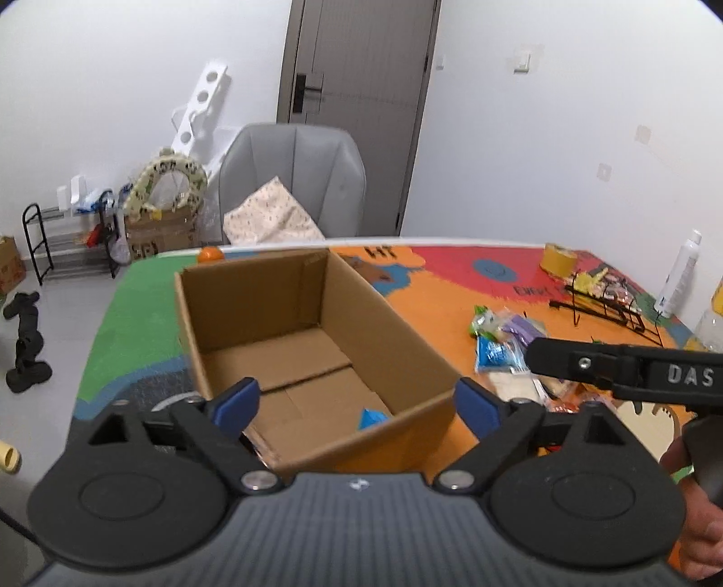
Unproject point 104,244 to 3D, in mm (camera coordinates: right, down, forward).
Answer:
(-1474, -334, 1521)

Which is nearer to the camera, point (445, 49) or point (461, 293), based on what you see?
point (461, 293)

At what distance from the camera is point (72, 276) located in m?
1.570

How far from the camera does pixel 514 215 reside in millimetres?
1274

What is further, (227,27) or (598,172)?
(227,27)

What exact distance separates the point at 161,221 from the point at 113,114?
2.467ft

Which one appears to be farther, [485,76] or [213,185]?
[213,185]

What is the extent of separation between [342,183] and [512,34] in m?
1.090

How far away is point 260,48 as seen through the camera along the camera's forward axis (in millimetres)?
1377

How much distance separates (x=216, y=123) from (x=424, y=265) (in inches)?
63.20

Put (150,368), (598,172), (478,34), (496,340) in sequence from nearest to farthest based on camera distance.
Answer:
(150,368)
(496,340)
(598,172)
(478,34)

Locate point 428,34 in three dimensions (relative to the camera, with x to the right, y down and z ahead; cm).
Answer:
(42.5, -164.0, 155.7)

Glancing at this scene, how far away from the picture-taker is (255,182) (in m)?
1.003

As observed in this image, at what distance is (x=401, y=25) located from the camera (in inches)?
58.57

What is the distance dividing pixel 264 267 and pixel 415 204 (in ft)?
6.242

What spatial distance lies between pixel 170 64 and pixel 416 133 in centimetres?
154.6

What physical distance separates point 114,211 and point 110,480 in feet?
5.827

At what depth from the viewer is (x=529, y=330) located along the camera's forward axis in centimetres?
37.8

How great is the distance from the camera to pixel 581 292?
1.862 feet

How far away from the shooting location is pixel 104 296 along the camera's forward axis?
148.1 centimetres

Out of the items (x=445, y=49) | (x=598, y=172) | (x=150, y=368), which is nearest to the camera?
(x=150, y=368)

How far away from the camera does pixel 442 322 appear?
1.452 feet

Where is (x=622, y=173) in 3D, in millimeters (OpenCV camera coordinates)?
(819, -401, 752)
